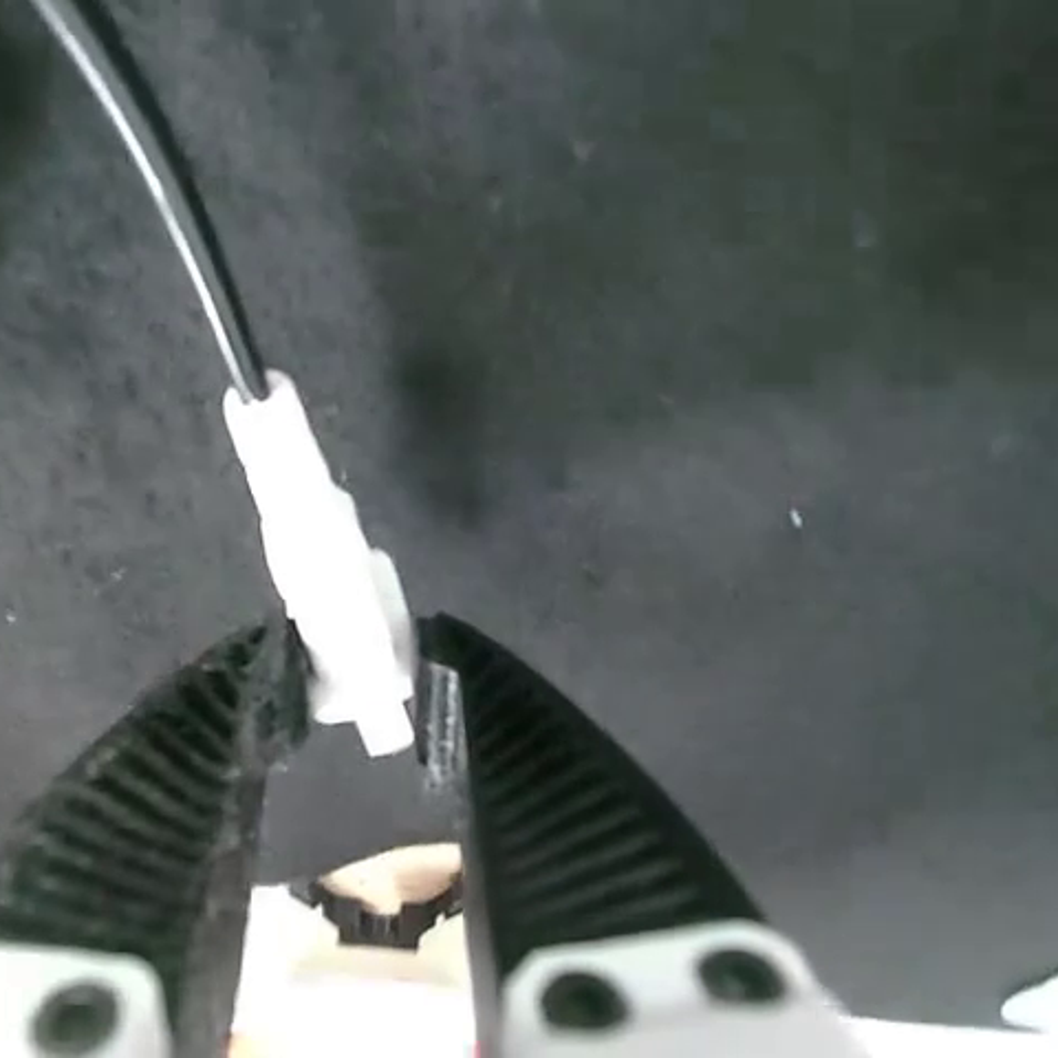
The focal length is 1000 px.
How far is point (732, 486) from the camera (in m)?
0.138
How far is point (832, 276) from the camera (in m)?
0.114
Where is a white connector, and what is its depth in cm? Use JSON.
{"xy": [342, 589], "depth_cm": 11.9}
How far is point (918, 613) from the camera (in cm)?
15.4
